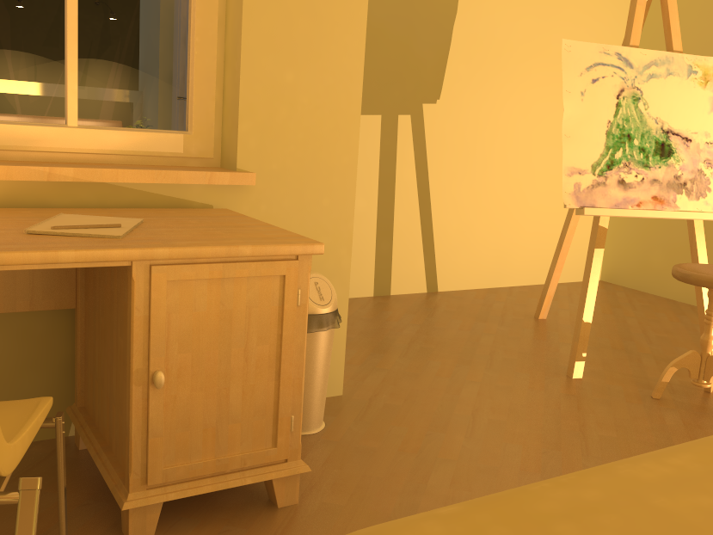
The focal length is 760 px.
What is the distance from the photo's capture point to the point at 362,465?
2.33 meters

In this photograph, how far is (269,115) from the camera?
100 inches

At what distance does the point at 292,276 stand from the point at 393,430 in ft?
3.01

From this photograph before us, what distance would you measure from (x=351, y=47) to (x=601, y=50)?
1255 mm

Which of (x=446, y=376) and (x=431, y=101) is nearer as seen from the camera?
(x=446, y=376)

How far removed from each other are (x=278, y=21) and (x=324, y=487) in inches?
58.0

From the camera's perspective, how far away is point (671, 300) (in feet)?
16.6

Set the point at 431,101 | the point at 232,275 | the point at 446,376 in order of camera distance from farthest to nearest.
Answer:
the point at 431,101, the point at 446,376, the point at 232,275

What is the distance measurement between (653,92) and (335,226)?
1.63 meters

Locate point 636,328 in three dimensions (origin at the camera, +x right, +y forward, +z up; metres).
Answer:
(1.58, 4.24, -0.34)

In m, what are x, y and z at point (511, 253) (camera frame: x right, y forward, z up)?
(1.05, 5.11, 0.10)

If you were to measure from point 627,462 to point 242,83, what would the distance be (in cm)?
167

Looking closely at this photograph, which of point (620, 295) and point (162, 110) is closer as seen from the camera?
point (162, 110)

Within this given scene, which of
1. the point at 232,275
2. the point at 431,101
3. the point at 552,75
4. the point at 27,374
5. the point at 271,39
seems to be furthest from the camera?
the point at 552,75

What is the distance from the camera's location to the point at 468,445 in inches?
99.1

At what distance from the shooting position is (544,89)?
4.98 metres

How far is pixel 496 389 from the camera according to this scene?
309cm

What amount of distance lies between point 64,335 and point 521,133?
3435 millimetres

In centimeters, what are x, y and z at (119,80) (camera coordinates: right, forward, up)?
(-75, 244, 59)

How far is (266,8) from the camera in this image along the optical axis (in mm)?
2471

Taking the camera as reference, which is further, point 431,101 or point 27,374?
point 431,101

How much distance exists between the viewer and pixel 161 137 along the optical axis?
8.23ft

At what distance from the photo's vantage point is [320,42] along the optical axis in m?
2.59
